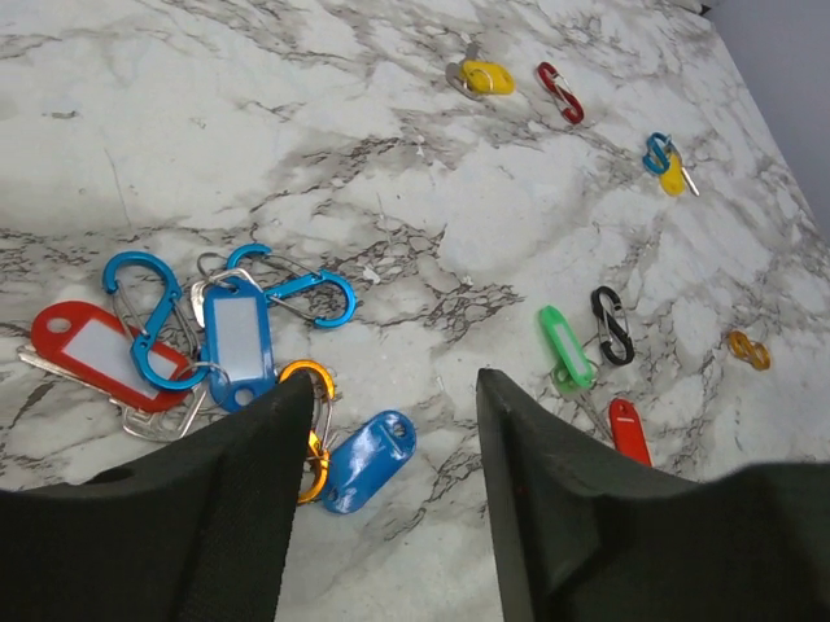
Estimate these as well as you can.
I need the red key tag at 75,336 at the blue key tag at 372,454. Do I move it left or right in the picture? right
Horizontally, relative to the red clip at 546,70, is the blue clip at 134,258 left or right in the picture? left
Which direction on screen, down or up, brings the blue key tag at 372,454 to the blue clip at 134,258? up
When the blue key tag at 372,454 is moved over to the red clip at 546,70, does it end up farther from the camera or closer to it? farther
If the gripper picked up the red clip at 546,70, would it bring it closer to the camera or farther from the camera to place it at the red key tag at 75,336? closer
